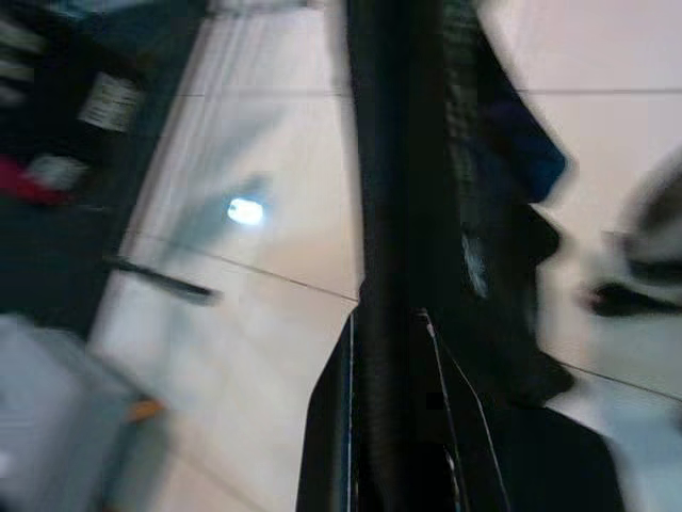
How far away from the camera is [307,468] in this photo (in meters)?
0.069

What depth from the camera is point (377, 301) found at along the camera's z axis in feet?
0.297

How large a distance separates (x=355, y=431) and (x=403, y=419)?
0.034 ft

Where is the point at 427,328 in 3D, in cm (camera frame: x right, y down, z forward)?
(1.7, 1.5, 9.0)

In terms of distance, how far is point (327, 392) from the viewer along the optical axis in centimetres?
8.0

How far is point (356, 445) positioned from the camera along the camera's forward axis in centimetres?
7.0

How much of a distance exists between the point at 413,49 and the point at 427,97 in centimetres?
1.5

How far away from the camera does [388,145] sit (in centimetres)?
10.6

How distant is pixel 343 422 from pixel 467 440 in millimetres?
20

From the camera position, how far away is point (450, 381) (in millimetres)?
81

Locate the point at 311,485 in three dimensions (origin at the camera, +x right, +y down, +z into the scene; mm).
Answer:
(-5, 35, 67)

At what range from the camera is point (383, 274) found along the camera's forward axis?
0.092 meters

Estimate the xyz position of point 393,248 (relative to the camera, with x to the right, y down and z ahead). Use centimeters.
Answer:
(1.1, -0.2, 9.4)

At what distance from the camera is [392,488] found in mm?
72

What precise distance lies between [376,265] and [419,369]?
0.023 metres

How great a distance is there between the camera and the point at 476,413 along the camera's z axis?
0.075 meters
